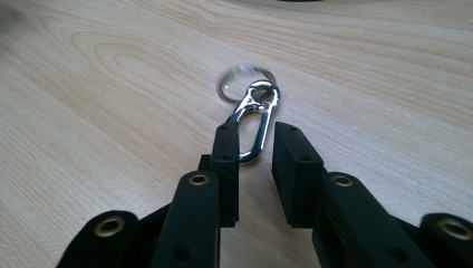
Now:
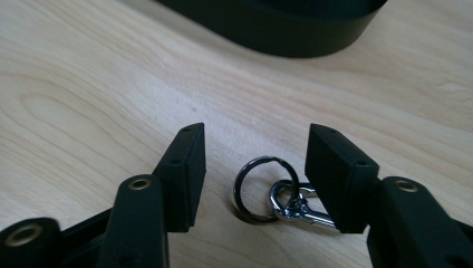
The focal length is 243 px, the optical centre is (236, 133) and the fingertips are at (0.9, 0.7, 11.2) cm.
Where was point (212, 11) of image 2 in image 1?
out of view
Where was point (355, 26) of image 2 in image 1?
out of view
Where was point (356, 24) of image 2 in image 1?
out of view
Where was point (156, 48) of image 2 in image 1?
[202, 12]
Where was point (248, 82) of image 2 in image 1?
[276, 25]
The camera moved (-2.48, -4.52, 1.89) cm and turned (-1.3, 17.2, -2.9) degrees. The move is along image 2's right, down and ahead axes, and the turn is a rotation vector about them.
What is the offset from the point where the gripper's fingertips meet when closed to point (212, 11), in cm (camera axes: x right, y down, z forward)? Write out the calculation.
Match in image 1: out of view, so can't triangulate
Estimated depth: about 13.8 cm
Right of the camera = (x - centre x) * depth / focal length = (212 - 236) * 13.8 / 243 = -1.4 cm
Down from the camera = (y - centre y) * depth / focal length = (11 - 133) * 13.8 / 243 = -6.9 cm
From the fingertips = (right, down, depth) - fingertips = (-1.4, -6.9, 13.8) - (0.9, 0.7, 11.2) = (-2.3, -7.6, 2.6) cm
If I closed now, would that point be between the fingertips? no
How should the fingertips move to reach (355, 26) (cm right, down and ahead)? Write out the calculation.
Match in image 1: out of view, so can't triangulate
Estimated depth: about 14.0 cm
Right of the camera = (x - centre x) * depth / focal length = (355 - 236) * 14.0 / 243 = 6.9 cm
Down from the camera = (y - centre y) * depth / focal length = (26 - 133) * 14.0 / 243 = -6.2 cm
From the fingertips = (right, down, depth) - fingertips = (6.9, -6.2, 14.0) - (0.9, 0.7, 11.2) = (6.0, -6.9, 2.8) cm
If I closed now, would that point be between the fingertips? no
